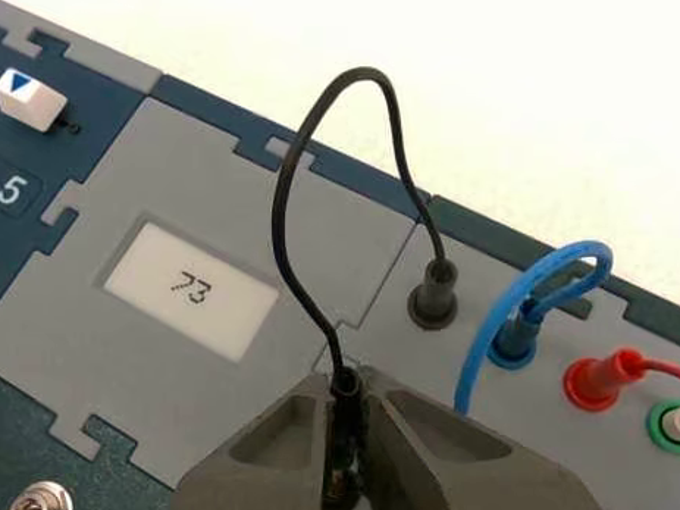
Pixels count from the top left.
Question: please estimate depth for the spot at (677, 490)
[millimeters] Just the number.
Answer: 158

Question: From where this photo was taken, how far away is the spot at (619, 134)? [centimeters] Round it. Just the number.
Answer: 29

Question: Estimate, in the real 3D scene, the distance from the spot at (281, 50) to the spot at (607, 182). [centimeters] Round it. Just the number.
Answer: 17

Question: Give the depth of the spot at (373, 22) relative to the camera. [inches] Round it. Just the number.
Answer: 13

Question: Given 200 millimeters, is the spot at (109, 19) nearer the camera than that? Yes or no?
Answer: no

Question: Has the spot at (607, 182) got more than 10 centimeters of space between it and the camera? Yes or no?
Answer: yes

